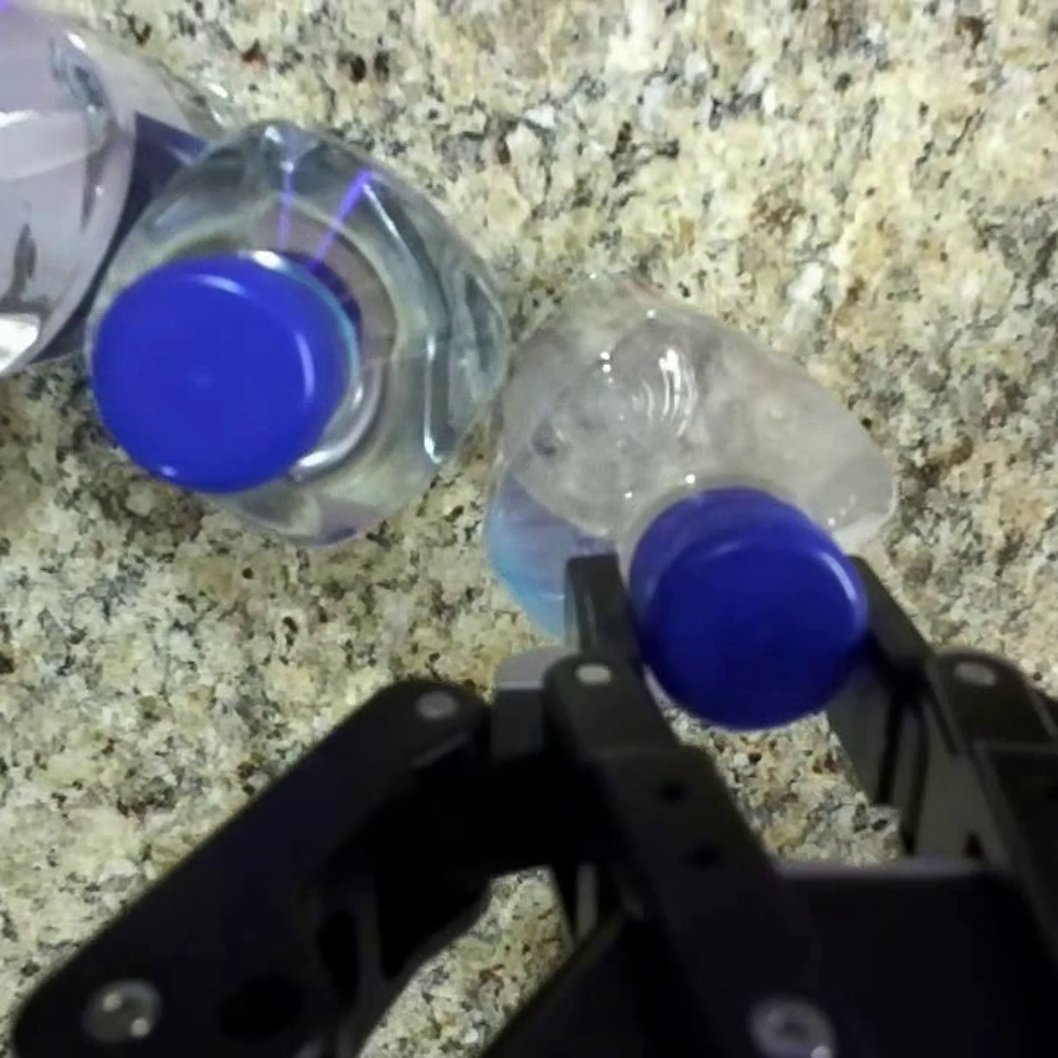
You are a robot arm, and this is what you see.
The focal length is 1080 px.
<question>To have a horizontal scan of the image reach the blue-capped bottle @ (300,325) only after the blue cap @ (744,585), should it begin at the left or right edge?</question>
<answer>right</answer>
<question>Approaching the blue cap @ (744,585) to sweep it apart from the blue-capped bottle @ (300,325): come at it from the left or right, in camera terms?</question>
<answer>left</answer>
